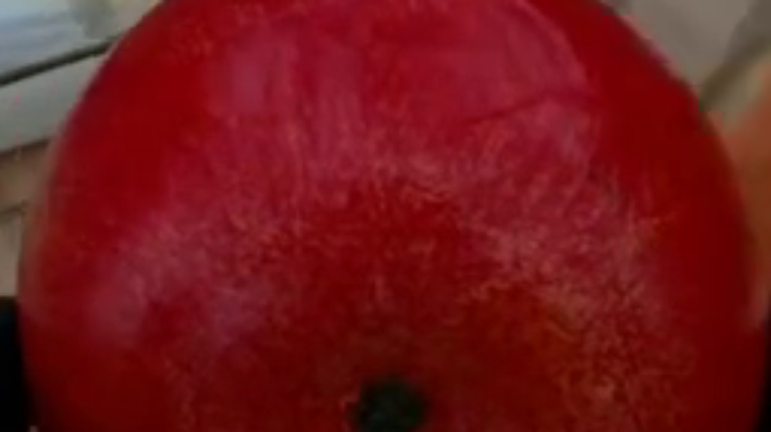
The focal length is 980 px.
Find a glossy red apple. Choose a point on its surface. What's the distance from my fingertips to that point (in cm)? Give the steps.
Where the fingertips would meet: at (409, 352), depth: about 11.0 cm
Glossy red apple: at (385, 309), depth: about 7.8 cm
Forward = object depth - fingertip depth = 7.8 - 11.0 = -3.2 cm
Right of the fingertips: about -0.5 cm
Down from the fingertips: about -0.9 cm
Distance = sqrt(forward^2 + right^2 + down^2) = sqrt((-3.2)^2 + (-0.5)^2 + (-0.9)^2) = 3.4 cm
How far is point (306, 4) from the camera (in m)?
0.08
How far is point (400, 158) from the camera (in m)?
0.08
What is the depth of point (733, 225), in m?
0.09
